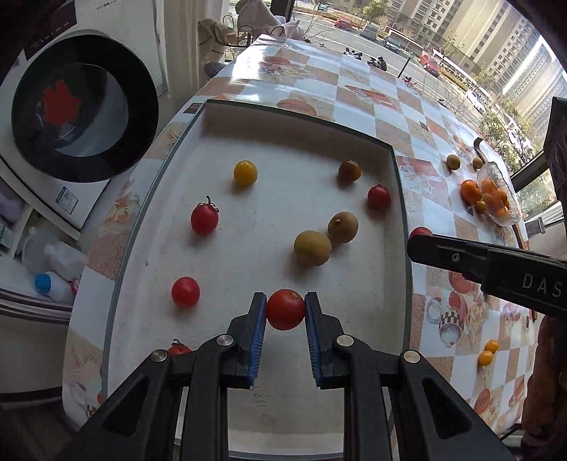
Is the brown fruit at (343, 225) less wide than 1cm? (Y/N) N
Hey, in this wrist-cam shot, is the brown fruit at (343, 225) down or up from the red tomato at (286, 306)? Up
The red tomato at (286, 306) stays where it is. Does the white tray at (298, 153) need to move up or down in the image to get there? Down
